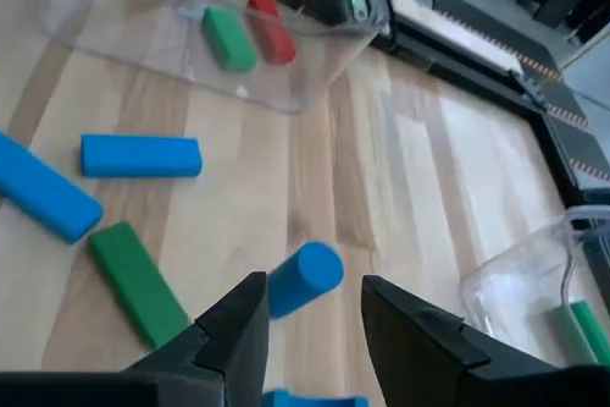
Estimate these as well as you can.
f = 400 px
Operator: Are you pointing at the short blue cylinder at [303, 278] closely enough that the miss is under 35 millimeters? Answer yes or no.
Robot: no
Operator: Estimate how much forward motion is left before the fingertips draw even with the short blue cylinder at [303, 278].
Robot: The axial distance from the jaws to the short blue cylinder at [303, 278] is 92 millimeters.
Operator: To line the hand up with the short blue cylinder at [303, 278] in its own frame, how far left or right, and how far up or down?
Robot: Aligning the claw with the short blue cylinder at [303, 278] in the gripper's frame takes 2 millimeters to the left and 47 millimeters down.
